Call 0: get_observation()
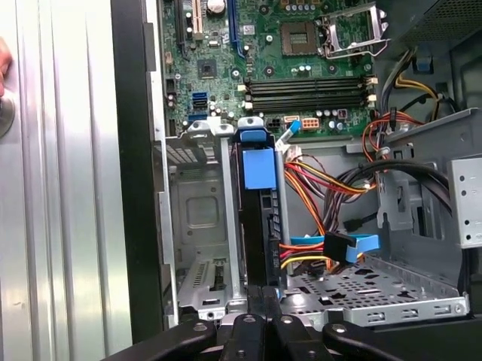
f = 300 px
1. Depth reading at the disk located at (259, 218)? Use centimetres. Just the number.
20.4
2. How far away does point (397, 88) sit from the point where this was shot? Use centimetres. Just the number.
33.5
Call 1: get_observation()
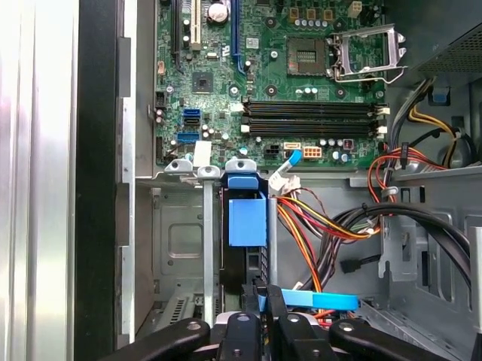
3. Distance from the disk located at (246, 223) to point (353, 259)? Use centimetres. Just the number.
21.3
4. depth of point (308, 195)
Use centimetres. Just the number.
32.6
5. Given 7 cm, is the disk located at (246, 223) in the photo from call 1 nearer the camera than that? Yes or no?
no
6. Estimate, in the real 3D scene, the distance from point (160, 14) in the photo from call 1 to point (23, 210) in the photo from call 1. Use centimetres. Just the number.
25.3
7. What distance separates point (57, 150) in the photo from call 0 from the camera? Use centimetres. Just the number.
34.7
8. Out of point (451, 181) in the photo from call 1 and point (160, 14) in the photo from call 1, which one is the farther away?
point (160, 14) in the photo from call 1
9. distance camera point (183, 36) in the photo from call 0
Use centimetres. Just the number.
34.0
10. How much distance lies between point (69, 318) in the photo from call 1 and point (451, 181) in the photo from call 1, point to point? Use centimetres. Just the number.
38.2
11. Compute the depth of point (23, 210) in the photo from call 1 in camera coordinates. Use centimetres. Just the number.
31.0
